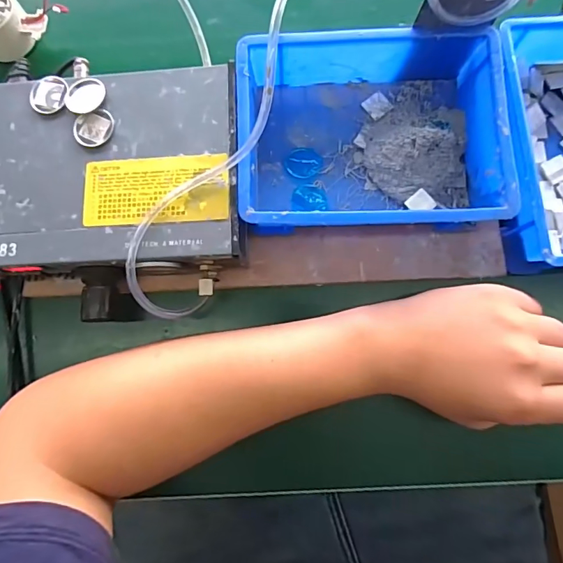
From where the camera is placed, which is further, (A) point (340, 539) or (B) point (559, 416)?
(A) point (340, 539)

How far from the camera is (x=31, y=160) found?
0.326 metres

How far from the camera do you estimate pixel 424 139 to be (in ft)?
1.136

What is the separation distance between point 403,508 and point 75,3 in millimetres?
618

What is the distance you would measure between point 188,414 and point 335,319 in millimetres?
118

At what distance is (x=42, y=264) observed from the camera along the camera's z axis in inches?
12.58

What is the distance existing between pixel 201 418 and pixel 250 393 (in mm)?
35

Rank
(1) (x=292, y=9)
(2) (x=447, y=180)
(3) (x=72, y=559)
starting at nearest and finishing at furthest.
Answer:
(3) (x=72, y=559)
(2) (x=447, y=180)
(1) (x=292, y=9)

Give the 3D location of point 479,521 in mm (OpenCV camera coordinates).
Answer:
(201, 240, 508)

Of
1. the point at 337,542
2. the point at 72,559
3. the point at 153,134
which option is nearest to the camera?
the point at 72,559

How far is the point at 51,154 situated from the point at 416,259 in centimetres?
30.2

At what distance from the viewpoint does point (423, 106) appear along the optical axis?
379 millimetres

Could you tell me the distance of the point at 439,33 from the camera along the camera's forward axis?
0.320 m

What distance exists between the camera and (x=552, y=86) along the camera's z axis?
0.393 meters

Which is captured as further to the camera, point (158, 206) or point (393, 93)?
point (393, 93)

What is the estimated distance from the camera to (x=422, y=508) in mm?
505

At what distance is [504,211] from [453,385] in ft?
0.405

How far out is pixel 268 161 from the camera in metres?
0.380

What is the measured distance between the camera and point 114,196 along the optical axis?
321 millimetres

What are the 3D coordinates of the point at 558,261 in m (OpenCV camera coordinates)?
(0.191, -0.017, 0.322)

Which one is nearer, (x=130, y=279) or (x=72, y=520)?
(x=72, y=520)

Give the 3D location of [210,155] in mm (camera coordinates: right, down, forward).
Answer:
(-53, -96, 321)

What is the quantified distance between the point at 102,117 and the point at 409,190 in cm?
25.1
